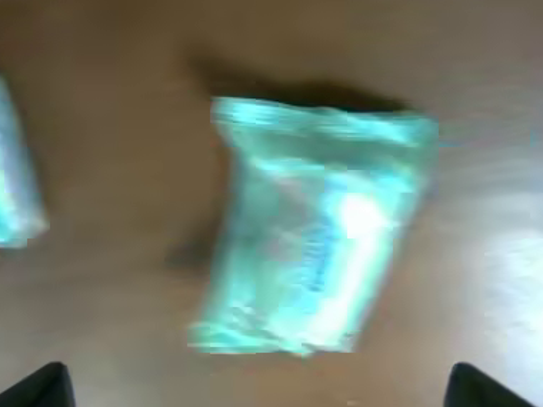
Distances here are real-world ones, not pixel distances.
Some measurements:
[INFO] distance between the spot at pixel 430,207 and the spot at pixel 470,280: 4.5 cm
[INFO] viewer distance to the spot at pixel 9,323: 26.1 cm
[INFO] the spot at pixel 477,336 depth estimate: 24.2 cm
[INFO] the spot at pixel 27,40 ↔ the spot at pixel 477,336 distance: 25.7 cm
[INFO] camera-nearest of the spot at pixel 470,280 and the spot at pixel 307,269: the spot at pixel 307,269
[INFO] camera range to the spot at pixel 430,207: 21.5 cm
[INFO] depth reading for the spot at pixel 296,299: 19.8 cm
